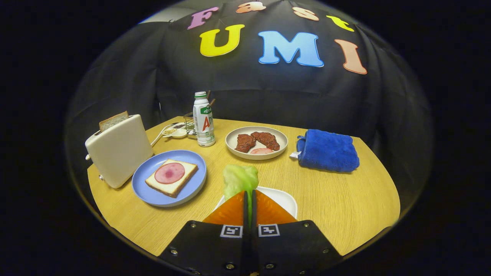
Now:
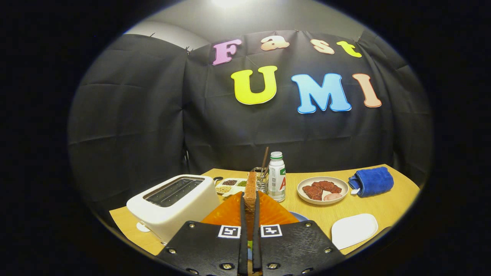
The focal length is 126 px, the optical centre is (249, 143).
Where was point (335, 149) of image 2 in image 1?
[297, 104]
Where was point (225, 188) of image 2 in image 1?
[171, 130]
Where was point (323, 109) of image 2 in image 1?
[288, 61]
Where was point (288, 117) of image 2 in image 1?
[248, 67]
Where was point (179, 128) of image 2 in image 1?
[152, 84]
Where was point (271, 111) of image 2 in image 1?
[231, 62]
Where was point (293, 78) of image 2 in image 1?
[260, 33]
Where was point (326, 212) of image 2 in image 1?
[244, 165]
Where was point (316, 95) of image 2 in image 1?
[282, 48]
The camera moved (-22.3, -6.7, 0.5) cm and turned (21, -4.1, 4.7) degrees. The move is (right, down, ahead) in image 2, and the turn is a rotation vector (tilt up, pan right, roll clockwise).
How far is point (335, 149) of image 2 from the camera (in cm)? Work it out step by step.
In image 1: (297, 104)
Lens distortion: too large to triangulate
Estimated depth ≈ 60.9 cm
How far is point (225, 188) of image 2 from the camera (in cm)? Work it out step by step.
In image 1: (171, 130)
Lens distortion: too large to triangulate
Estimated depth ≈ 50.4 cm
